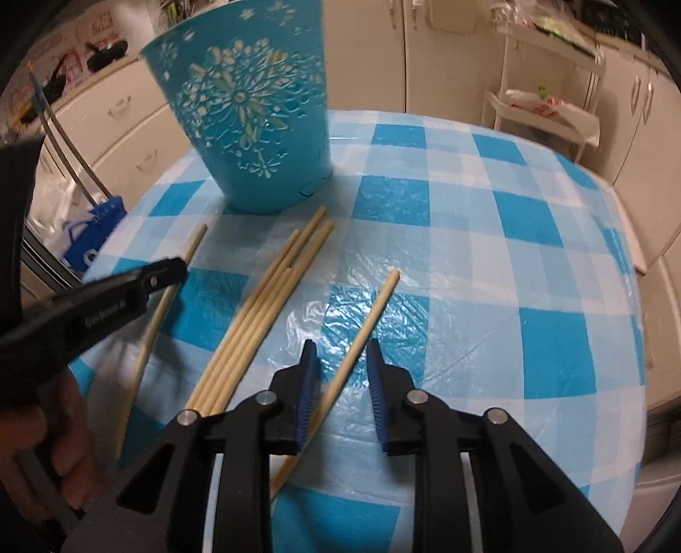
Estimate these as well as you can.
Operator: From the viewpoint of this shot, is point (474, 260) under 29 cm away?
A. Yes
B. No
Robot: A
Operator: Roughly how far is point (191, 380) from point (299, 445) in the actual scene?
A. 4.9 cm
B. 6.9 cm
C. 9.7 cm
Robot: C
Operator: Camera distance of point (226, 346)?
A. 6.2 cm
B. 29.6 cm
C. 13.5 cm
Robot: C
